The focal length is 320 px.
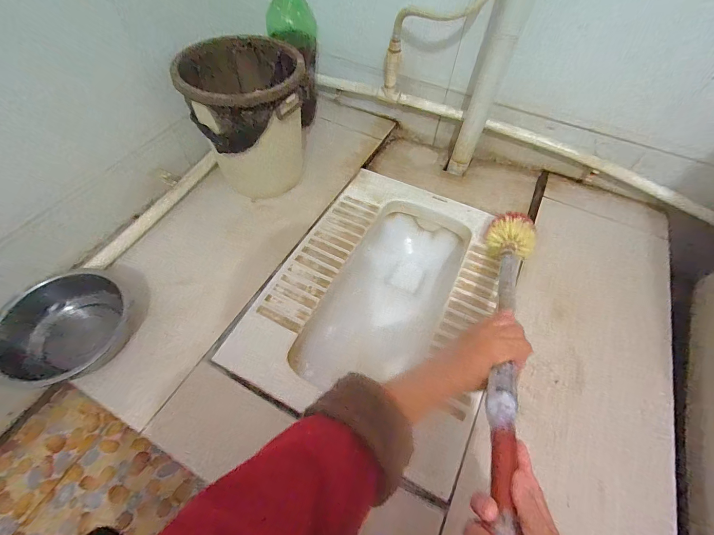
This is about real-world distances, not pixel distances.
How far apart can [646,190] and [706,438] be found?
0.525 m

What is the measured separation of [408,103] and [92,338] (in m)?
0.841

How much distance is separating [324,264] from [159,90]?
1.501 ft

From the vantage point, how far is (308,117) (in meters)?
0.879

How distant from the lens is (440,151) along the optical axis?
932mm

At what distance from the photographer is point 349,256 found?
2.112 ft

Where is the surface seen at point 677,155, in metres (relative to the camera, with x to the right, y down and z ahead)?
(0.686, -0.240, 0.690)

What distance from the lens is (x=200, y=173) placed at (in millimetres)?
715

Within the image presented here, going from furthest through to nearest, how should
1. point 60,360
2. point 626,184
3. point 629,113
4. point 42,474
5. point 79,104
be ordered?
point 626,184
point 629,113
point 42,474
point 60,360
point 79,104

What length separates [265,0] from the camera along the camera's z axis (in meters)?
0.746

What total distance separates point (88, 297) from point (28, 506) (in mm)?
385

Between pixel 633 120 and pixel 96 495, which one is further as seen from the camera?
pixel 633 120

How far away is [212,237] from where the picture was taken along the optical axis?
2.135 feet

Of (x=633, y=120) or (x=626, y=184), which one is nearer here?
(x=633, y=120)

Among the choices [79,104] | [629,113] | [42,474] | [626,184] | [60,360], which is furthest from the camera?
[626,184]

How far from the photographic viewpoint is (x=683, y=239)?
0.821 metres

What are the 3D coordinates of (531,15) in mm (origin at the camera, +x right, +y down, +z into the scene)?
(317, -458, 586)

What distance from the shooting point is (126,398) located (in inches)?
18.92

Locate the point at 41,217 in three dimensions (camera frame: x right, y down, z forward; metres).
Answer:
(-0.509, -0.081, 0.520)

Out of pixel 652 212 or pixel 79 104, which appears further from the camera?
pixel 652 212

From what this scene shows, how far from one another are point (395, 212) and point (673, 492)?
2.112 feet

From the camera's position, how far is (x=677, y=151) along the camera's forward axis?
69.2cm

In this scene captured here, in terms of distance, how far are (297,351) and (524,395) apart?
1.219ft
